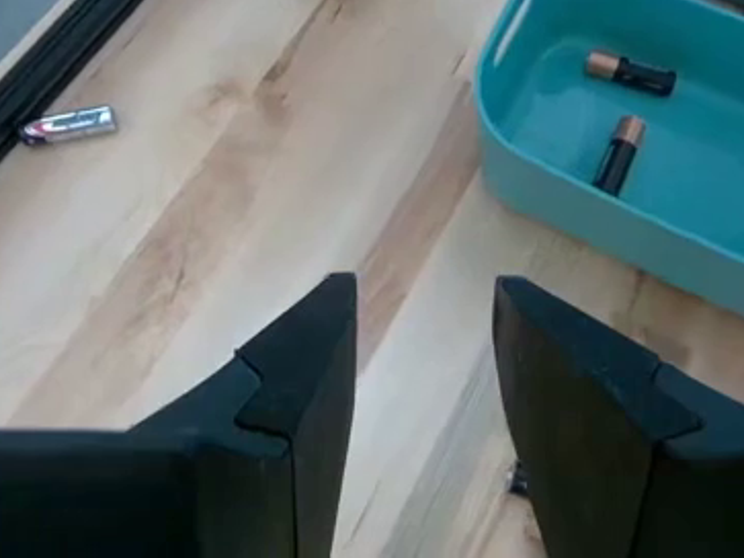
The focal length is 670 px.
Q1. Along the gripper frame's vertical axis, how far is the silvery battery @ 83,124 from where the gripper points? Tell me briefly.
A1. It's 0.030 metres down.

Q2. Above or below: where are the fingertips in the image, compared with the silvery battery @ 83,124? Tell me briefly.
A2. In the image, the fingertips are below the silvery battery @ 83,124.

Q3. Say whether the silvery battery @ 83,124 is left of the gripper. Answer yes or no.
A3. Yes

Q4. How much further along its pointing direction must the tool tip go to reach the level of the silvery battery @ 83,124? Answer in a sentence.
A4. The silvery battery @ 83,124 lies ahead of the gripper tips, along the gripper axis, by 0.249 metres.

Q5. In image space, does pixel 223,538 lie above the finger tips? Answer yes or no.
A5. No.

